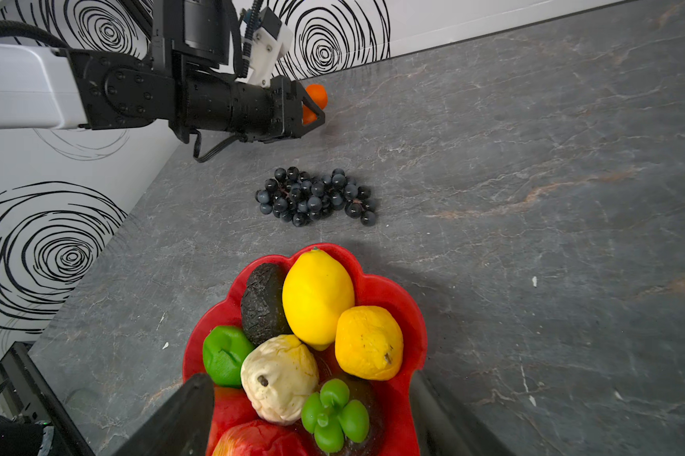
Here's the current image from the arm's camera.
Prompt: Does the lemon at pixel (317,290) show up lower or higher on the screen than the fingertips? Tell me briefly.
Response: The lemon at pixel (317,290) is higher in the image.

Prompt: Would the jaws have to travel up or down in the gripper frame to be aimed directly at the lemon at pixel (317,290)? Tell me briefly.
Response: Shift down.

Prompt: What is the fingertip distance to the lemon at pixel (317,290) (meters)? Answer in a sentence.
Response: The straight-line distance between the gripper tips and the lemon at pixel (317,290) is 0.137 metres.

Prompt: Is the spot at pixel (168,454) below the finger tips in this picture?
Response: Yes.

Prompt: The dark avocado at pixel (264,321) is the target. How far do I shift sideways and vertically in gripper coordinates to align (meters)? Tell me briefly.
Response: It's 0.047 metres left and 0.098 metres down.

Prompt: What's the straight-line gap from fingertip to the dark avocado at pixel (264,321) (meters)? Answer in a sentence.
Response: The dark avocado at pixel (264,321) sits 0.172 metres from the gripper's fingertips.

